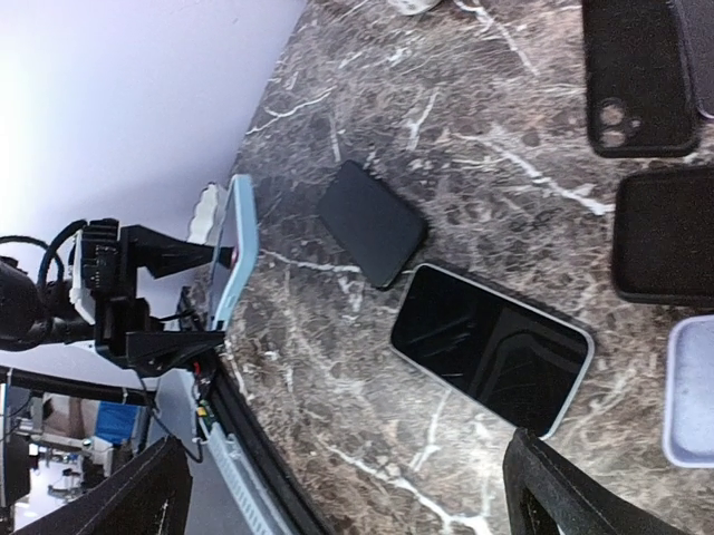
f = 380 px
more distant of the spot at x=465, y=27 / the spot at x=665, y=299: the spot at x=465, y=27
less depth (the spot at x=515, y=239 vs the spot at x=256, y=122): the spot at x=515, y=239
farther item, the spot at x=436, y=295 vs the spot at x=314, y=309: the spot at x=314, y=309
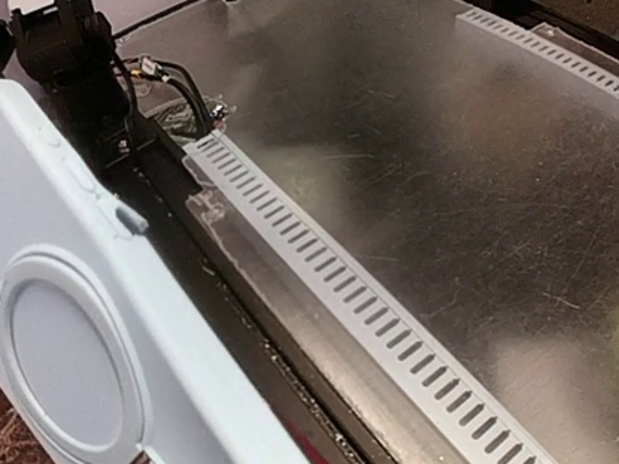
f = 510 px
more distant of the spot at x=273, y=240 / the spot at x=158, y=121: the spot at x=158, y=121
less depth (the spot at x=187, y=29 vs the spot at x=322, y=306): the spot at x=322, y=306
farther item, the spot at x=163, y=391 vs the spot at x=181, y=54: the spot at x=181, y=54
